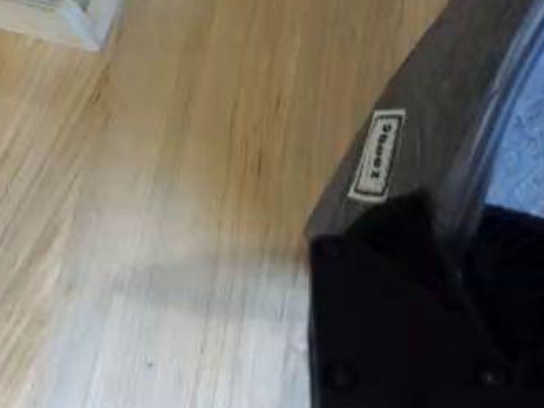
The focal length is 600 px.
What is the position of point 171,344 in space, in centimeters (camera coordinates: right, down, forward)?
(-4.4, 6.2, 27.3)

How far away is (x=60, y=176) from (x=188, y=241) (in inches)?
2.81

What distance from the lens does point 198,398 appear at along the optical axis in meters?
0.267

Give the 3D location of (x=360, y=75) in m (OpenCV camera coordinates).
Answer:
(0.042, -0.061, 0.284)

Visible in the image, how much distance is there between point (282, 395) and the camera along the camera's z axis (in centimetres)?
26.3

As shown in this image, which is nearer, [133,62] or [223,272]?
[223,272]

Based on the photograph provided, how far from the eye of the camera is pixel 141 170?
290mm

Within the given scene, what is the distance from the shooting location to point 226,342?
270 mm

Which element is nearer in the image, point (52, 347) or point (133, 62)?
point (52, 347)

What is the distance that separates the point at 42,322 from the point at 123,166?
0.262 feet

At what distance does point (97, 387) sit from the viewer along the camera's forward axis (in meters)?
0.274

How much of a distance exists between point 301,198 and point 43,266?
0.124 m

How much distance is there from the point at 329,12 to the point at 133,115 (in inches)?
4.25

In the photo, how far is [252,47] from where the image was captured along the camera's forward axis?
294mm

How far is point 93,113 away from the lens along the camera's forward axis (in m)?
0.298

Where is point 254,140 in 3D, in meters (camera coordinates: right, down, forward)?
(-0.008, -0.030, 0.285)

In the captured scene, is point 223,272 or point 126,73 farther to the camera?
point 126,73

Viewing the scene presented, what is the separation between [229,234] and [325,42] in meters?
0.103

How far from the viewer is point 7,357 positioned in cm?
28.2

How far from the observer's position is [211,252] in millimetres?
278

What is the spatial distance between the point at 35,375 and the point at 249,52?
0.179 meters
